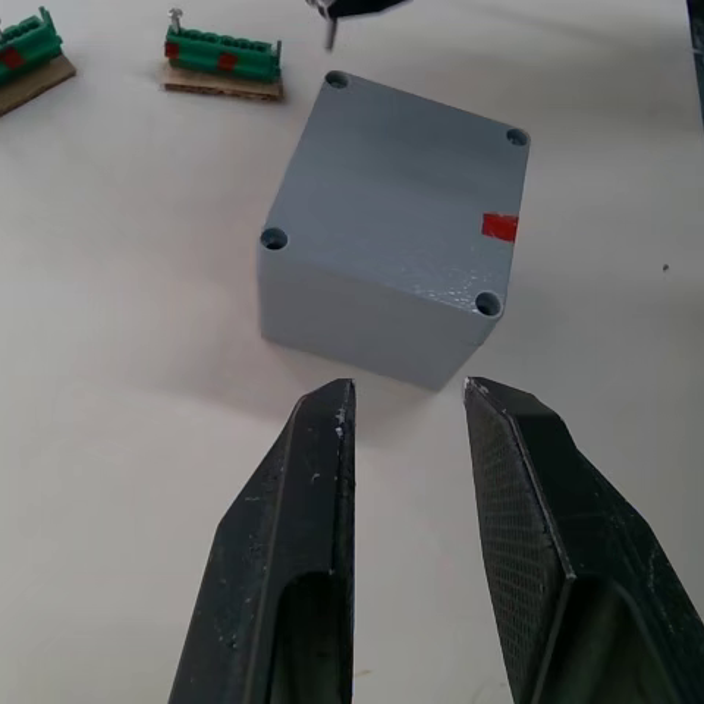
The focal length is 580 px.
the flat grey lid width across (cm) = 6.8
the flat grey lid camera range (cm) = 17.9
